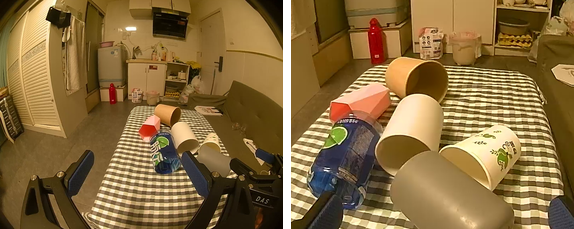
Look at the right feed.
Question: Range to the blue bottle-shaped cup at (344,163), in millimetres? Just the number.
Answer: 235

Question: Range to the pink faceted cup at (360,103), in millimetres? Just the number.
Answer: 353

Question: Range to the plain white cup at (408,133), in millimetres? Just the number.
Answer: 265

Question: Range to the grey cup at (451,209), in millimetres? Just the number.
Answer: 186

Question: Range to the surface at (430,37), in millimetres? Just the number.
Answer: 1961

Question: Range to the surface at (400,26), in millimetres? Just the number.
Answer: 2012

